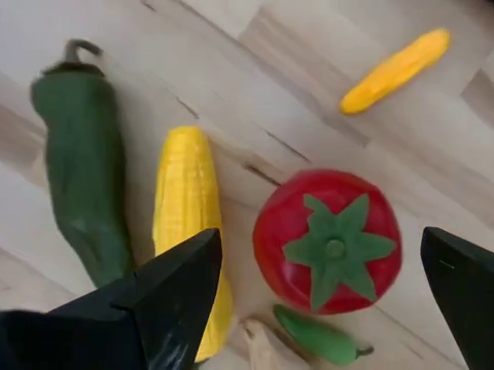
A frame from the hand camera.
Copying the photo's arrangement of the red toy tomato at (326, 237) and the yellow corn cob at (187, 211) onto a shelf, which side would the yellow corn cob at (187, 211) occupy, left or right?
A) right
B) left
B
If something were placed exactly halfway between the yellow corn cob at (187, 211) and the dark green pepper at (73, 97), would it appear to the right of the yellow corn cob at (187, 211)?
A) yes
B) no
B
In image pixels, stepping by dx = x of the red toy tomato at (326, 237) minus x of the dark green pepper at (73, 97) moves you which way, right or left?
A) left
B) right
B
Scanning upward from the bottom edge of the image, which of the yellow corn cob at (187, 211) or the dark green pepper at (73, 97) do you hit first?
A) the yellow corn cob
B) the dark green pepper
A
